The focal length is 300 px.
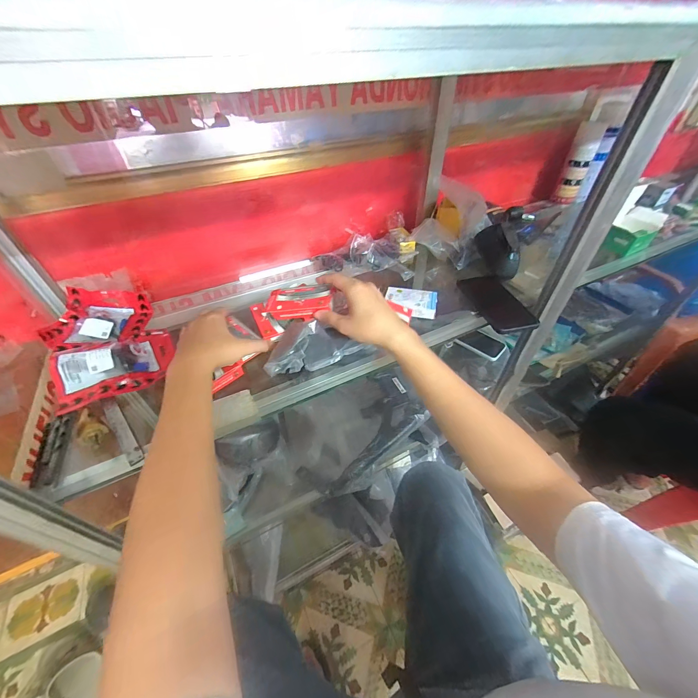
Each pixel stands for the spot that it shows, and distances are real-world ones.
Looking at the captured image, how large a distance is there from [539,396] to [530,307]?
0.905m

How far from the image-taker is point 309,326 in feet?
1.522

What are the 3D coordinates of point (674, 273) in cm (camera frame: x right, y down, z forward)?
(112.2, -25.9, 103.1)

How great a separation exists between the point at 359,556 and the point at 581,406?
39.95 inches

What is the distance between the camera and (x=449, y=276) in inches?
26.73

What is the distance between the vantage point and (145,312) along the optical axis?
0.559 meters

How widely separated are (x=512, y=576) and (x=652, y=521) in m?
0.404

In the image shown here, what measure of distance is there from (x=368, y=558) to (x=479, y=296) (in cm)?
86.6

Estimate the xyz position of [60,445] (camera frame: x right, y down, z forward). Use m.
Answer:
(-0.362, 0.121, 0.376)

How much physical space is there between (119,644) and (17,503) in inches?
7.20

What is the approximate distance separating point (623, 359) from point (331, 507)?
141.4 cm

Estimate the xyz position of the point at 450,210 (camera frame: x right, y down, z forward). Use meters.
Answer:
(0.233, -0.317, 0.685)

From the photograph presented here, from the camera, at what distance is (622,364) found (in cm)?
134.6

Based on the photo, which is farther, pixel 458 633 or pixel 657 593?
pixel 458 633

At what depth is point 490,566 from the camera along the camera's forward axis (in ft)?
1.639

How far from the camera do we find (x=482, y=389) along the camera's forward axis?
0.753 meters

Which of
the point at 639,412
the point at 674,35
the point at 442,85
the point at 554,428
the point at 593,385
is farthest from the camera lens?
the point at 593,385

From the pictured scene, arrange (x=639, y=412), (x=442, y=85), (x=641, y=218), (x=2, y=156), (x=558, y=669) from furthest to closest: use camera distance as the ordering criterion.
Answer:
(x=639, y=412) > (x=558, y=669) > (x=641, y=218) > (x=442, y=85) > (x=2, y=156)

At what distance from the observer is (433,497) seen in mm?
553

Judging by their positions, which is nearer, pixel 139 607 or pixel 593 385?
pixel 139 607

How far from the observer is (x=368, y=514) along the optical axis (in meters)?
0.962

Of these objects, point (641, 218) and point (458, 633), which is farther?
point (641, 218)

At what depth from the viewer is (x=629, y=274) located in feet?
3.878
